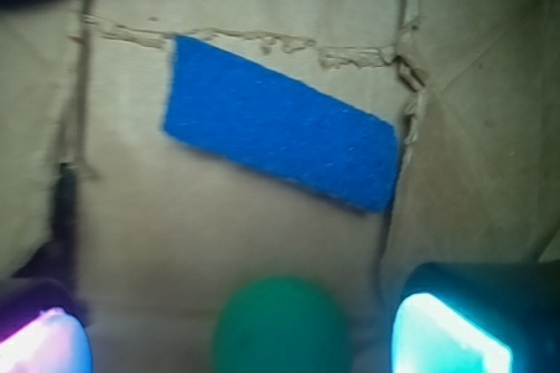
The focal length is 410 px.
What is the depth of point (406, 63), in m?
0.129
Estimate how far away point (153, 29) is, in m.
0.135
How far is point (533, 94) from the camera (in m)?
0.132
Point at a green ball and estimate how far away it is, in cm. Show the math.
Position in the image: (283, 348)
Edge pixels: (212, 352), (352, 352)
Apparent size = 352 - 212 = 140 px
Real size ~ 3.9 cm
Depth = focal length * real size / apparent size = 410 * 3.9 / 140 = 11.4 cm
